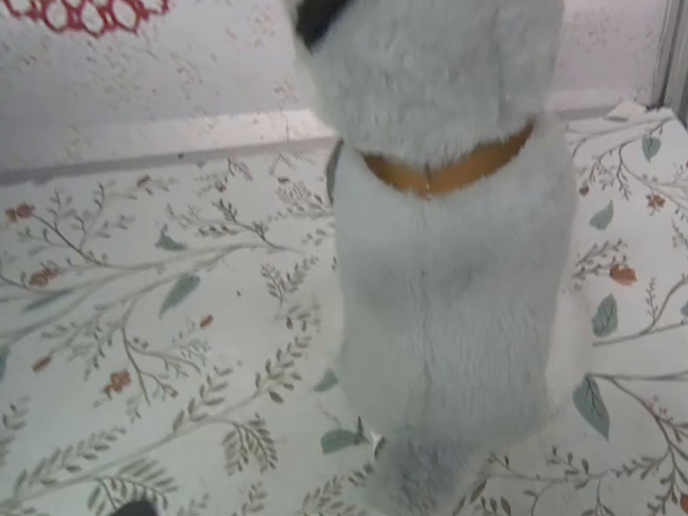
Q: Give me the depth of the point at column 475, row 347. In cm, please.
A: roughly 24 centimetres
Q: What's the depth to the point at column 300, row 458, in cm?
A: roughly 31 centimetres
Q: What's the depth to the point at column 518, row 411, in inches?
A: roughly 10 inches
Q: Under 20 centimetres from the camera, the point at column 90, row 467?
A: no
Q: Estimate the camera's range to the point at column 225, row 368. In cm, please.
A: roughly 35 centimetres
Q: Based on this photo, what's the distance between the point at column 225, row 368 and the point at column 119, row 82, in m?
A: roughly 0.27 metres
